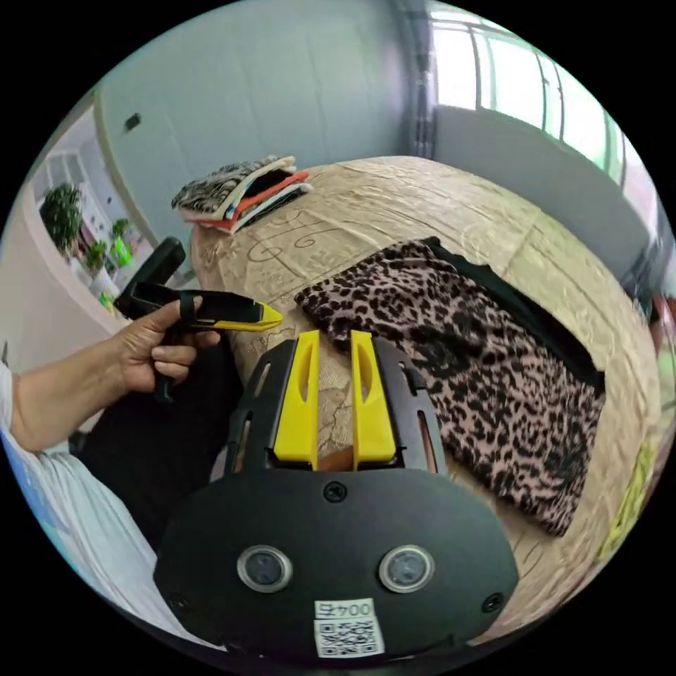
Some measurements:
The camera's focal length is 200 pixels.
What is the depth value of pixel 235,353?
Around 0.372 metres.
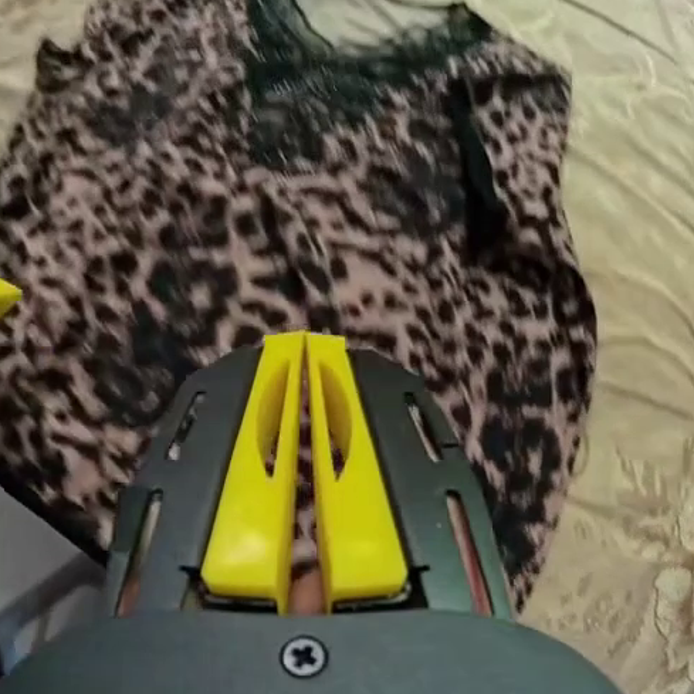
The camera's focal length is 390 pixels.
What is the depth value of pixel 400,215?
Around 0.387 metres.
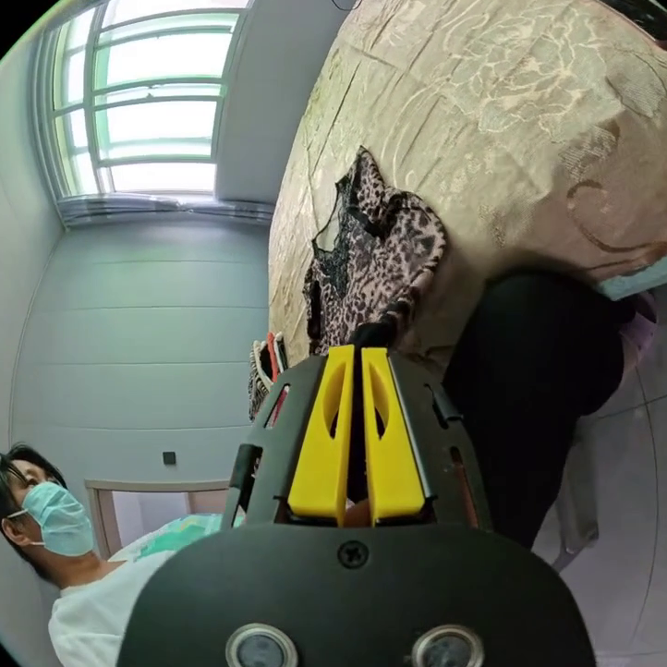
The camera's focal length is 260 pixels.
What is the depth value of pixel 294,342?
Around 1.379 metres.
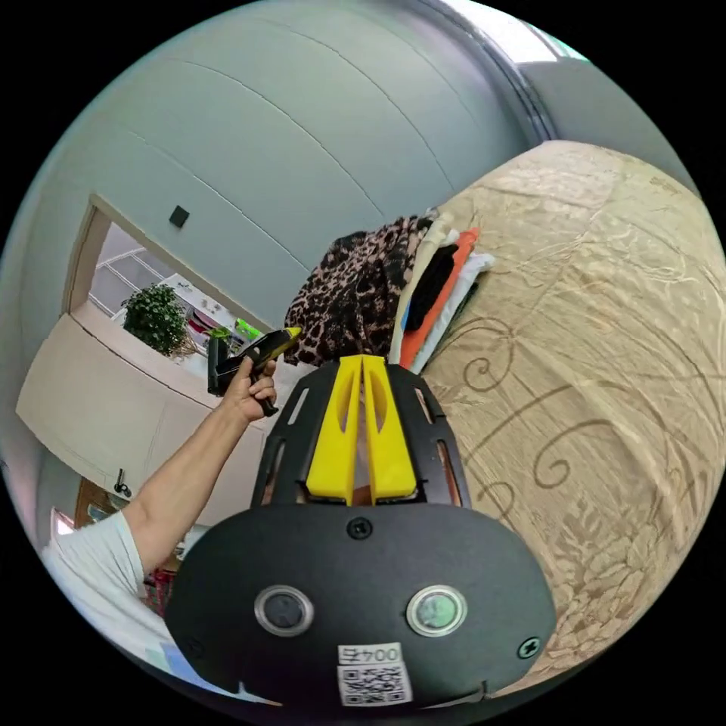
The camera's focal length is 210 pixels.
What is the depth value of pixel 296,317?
Around 0.590 metres.
